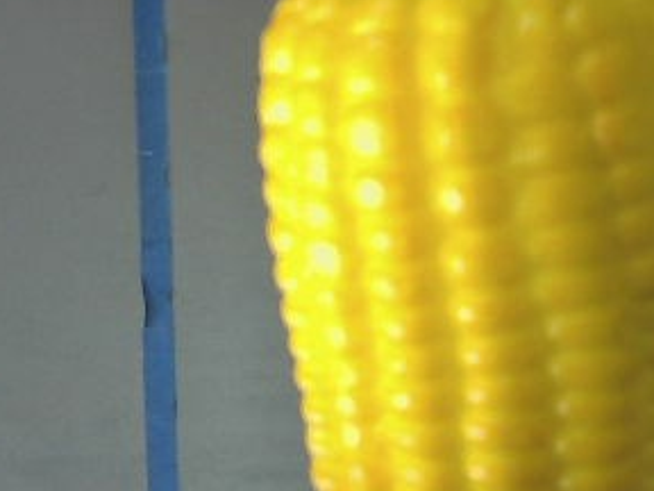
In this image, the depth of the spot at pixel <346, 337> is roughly 0.102 m.
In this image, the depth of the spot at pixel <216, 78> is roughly 0.331 m.
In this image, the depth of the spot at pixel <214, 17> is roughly 0.328 m.
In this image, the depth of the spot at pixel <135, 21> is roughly 0.332 m.
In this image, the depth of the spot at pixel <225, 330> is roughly 0.342 m.
